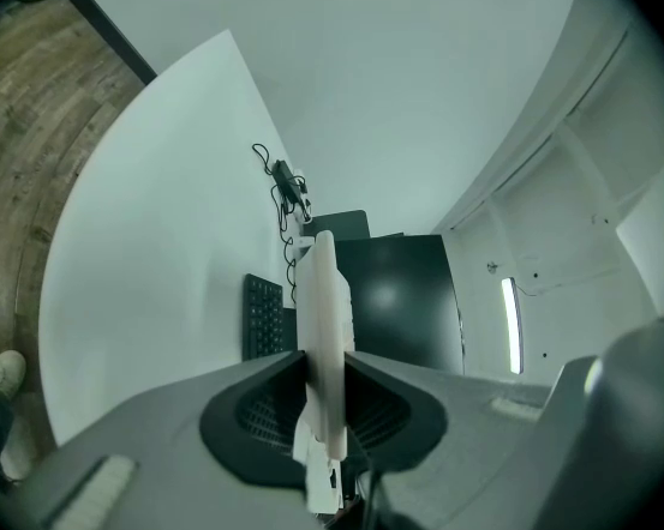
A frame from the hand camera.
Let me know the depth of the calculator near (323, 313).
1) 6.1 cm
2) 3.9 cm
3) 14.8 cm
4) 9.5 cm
4
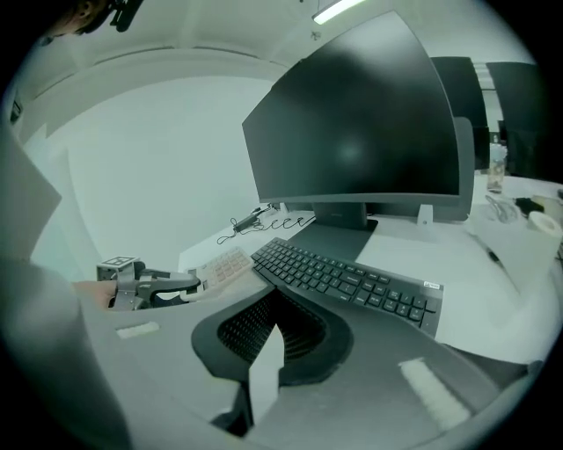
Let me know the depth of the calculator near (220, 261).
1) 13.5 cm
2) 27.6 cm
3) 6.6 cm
2
